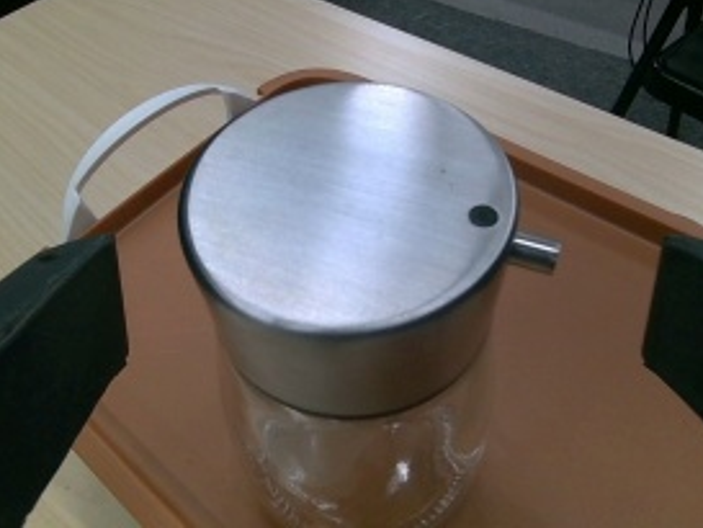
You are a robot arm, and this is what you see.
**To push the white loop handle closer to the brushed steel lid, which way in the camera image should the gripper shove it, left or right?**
right

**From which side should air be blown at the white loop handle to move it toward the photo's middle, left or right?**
left

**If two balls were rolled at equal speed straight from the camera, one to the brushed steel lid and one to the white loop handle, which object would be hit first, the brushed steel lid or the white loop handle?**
the brushed steel lid

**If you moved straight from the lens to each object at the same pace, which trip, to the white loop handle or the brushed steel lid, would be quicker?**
the brushed steel lid

